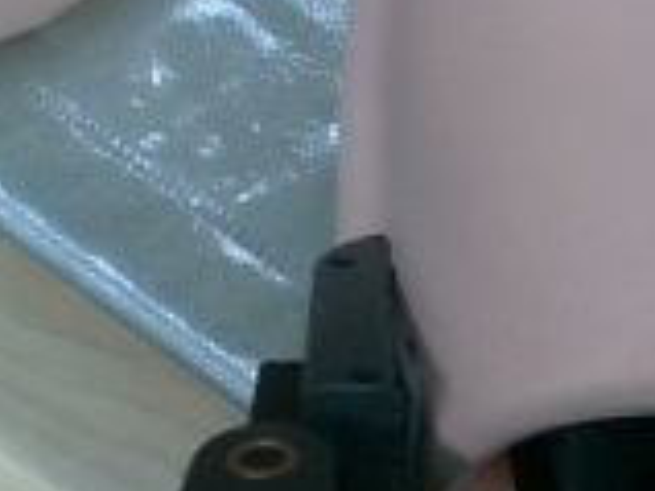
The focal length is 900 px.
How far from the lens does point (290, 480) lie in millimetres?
68

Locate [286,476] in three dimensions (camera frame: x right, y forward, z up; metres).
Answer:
(-0.003, 0.069, -0.018)

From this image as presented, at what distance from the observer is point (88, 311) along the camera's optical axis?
344 mm

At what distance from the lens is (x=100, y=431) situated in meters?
0.337

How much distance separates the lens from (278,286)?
0.498 feet

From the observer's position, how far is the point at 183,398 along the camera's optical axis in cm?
33.7

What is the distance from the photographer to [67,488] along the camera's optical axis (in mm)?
335

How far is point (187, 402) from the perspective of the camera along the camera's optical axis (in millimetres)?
336

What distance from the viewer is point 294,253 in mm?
153

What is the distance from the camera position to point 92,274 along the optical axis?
158 mm
